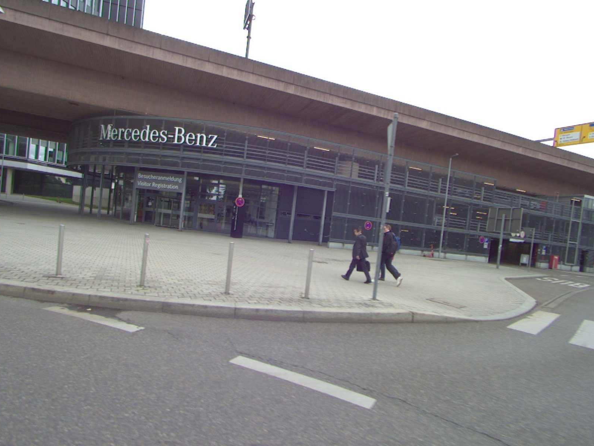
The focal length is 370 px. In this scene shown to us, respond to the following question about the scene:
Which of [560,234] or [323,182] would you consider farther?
[560,234]

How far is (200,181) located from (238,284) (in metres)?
21.2

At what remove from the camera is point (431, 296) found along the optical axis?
10108 millimetres

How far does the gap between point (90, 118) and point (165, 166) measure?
32.0 feet

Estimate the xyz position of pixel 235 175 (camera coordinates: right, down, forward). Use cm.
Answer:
(-405, -297, 2395)

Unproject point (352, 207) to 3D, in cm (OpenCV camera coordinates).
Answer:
(406, -109, 2714)

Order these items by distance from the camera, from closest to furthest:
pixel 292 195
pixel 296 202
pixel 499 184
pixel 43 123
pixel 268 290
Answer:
pixel 268 290
pixel 296 202
pixel 292 195
pixel 43 123
pixel 499 184

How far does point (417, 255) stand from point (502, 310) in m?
20.8

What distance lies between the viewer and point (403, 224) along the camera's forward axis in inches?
1149

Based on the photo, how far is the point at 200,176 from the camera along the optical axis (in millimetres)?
27742

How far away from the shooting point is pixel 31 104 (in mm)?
26123

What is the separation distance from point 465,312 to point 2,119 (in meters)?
43.7

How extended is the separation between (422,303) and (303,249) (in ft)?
48.9

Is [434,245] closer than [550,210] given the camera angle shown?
Yes

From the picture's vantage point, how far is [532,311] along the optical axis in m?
10.3

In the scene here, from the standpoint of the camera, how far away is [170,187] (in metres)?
25.3

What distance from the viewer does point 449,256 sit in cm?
3139

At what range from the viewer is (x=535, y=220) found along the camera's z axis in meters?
43.6

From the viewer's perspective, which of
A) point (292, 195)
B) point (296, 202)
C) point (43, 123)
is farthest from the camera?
point (43, 123)

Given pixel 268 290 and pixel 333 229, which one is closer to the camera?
pixel 268 290

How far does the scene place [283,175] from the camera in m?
25.8

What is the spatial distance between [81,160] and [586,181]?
53874mm

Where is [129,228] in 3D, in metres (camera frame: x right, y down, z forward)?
(-10.92, 0.32, 23.39)
